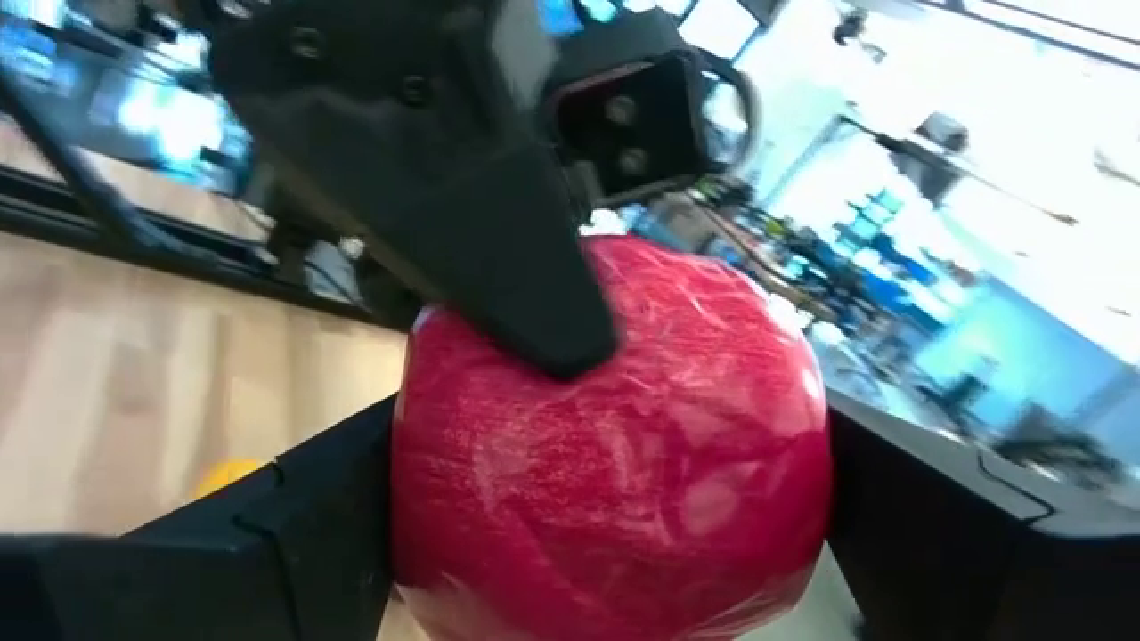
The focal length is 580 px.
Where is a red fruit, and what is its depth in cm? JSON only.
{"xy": [611, 497], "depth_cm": 7.4}
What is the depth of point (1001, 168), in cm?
383.2
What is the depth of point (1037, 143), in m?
3.670
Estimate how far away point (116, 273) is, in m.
0.527
